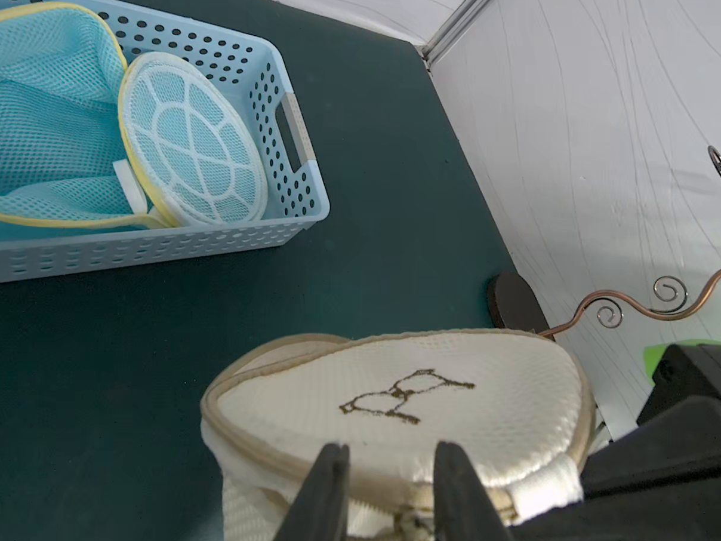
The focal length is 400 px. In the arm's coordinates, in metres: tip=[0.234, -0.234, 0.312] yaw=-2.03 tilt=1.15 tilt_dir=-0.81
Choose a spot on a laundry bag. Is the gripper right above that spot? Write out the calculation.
Laundry bag: at (386, 390)
Where the gripper would land: (361, 470)
Gap right in the image ~ 0.027 m
Gap up in the image ~ 0.028 m
Image right, in the arm's axes = (cos(yaw), sin(yaw)) = (cos(-2.03), sin(-2.03)) = (-0.443, -0.896)
Image up, in the arm's axes = (-sin(yaw), cos(yaw)) = (0.896, -0.443)
Move = gap right * image right + gap up * image up = 0.027 * (-0.443, -0.896) + 0.028 * (0.896, -0.443) = (0.013, -0.037) m
New position = tip + move = (0.234, -0.234) + (0.013, -0.037) = (0.247, -0.271) m
Length of the move = sqrt(0.013**2 + (-0.037)**2) = 0.039 m
Lined up (within 0.02 m)? 0.039 >= 0.02, so no
